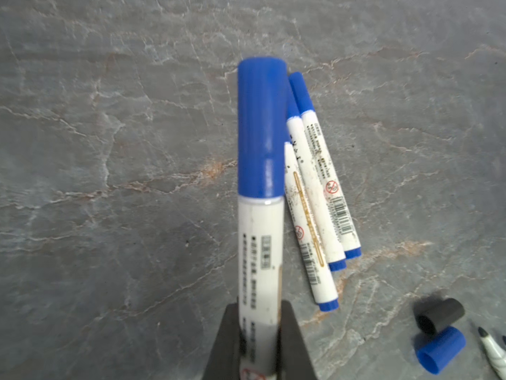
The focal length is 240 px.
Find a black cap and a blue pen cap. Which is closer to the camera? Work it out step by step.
Black cap: pixel (446, 313), depth ≈ 16.7 cm
Blue pen cap: pixel (296, 80), depth ≈ 19.0 cm
Compare the depths: 16.7 < 19.0
Closer: black cap
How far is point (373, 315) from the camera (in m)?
0.16
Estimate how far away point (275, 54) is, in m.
0.21
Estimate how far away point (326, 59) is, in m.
0.22
